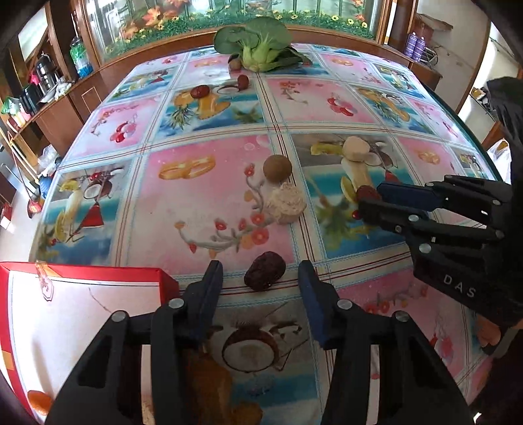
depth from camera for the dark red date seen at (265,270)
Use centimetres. 11.3
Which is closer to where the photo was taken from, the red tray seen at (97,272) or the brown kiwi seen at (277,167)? red tray
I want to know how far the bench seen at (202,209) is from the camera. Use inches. 5.8
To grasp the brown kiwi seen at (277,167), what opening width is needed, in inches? 0.9
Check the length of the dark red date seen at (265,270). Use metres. 0.026
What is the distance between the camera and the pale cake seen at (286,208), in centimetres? 12.9
